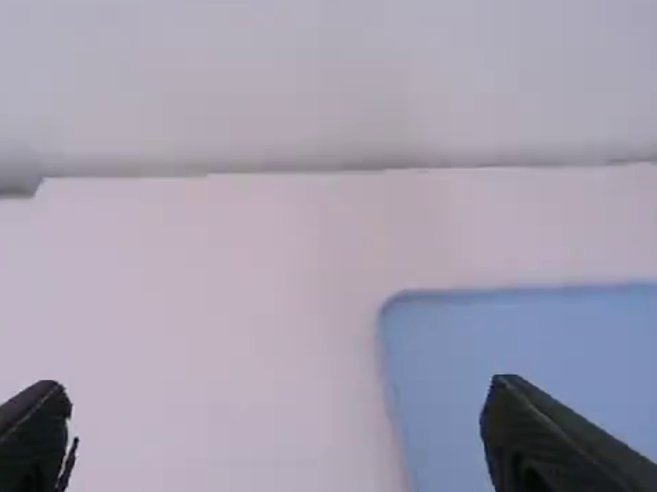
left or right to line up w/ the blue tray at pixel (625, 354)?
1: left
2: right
2
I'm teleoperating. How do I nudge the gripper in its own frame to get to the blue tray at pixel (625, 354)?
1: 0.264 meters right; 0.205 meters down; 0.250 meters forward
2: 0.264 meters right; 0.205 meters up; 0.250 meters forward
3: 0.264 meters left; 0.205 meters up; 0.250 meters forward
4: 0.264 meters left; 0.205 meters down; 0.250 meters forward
1
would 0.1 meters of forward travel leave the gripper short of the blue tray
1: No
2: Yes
2
